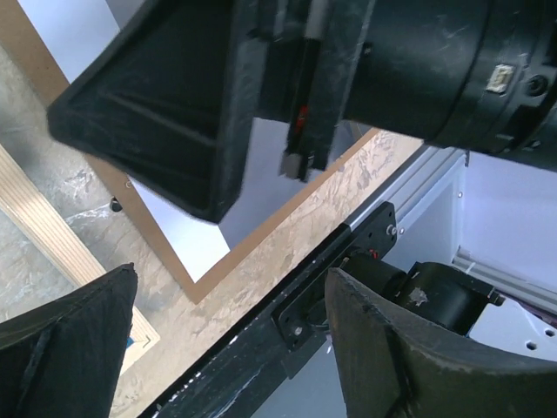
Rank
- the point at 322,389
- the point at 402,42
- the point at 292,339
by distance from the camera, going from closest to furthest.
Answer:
the point at 402,42 < the point at 292,339 < the point at 322,389

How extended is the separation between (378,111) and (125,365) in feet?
0.72

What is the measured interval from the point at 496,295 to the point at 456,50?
263 millimetres

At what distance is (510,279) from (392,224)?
12.67 inches

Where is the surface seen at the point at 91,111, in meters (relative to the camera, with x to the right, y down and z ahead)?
(-0.063, -0.032, 0.120)

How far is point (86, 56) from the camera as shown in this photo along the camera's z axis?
18.3 centimetres

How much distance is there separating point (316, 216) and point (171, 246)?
156mm

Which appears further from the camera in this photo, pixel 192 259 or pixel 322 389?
pixel 322 389

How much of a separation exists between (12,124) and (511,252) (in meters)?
0.68

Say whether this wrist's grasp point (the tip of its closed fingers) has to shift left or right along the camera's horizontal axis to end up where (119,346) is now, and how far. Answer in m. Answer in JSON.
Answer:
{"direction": "left", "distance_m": 0.034}

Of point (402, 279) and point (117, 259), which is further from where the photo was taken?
point (402, 279)

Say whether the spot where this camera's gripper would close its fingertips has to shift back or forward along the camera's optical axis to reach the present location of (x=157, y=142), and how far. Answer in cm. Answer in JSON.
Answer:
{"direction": "back", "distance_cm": 2.9}

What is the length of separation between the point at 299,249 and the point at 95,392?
0.27m

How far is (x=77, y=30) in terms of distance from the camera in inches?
6.98

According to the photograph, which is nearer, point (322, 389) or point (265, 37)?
point (265, 37)

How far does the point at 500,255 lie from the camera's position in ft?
2.11

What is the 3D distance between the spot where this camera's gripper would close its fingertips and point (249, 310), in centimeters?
21.8

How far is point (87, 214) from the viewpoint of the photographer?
21.0 cm

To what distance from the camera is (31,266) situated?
19.6 cm

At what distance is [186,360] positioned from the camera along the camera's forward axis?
0.993ft

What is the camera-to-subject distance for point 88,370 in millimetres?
97

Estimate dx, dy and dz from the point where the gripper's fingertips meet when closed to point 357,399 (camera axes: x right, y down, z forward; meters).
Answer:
(0.041, 0.028, -0.041)

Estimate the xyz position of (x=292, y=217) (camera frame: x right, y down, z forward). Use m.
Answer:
(0.012, 0.007, 0.341)

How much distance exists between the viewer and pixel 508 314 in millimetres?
303

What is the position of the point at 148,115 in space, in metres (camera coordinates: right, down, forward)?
(-0.041, -0.029, 0.114)

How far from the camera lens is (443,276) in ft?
1.09

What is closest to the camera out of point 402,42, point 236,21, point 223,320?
point 236,21
